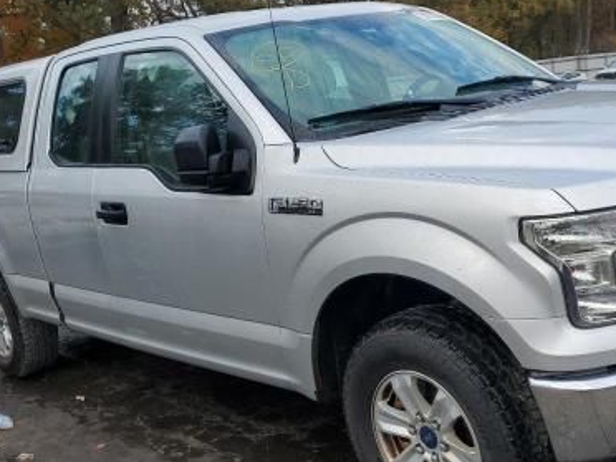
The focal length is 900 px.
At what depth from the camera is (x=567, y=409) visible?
2.58m

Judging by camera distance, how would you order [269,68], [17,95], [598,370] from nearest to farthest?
[598,370], [269,68], [17,95]

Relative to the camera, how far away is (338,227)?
10.3 feet

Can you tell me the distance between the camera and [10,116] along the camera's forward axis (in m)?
5.35

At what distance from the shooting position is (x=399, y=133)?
327cm

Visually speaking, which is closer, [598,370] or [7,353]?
[598,370]

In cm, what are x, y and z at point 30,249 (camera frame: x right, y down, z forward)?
(-153, 10, 513)

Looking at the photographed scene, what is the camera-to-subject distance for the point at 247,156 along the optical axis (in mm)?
3494

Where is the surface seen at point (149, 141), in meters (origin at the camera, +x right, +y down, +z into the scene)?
(-0.71, -0.41, 4.14)

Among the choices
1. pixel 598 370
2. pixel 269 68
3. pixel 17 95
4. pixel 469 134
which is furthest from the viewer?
pixel 17 95

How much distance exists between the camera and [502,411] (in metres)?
2.76

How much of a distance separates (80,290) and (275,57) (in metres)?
1.75

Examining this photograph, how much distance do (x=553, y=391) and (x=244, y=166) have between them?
1497mm

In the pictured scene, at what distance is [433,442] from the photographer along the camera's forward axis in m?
3.07

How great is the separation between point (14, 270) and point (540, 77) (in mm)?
3205

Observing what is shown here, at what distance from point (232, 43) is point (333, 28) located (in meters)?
0.47

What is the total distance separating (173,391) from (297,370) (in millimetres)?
1932

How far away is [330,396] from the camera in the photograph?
3.54m

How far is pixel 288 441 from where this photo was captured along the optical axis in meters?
4.30

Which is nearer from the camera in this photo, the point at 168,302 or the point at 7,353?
the point at 168,302

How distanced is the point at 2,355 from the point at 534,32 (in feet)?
195

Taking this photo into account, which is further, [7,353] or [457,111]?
[7,353]

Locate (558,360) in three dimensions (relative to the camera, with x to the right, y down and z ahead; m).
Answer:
(0.73, 0.38, 2.57)
